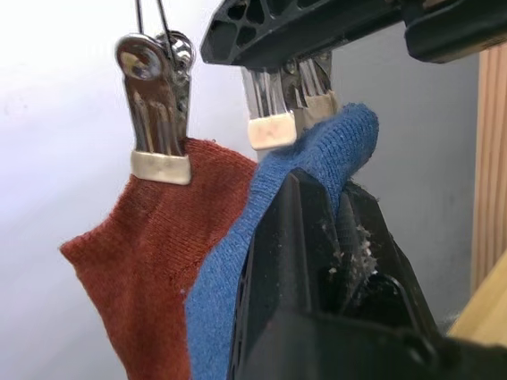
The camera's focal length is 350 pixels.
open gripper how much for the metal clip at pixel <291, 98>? 3.1 centimeters or so.
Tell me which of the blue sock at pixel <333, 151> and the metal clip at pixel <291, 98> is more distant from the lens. The metal clip.
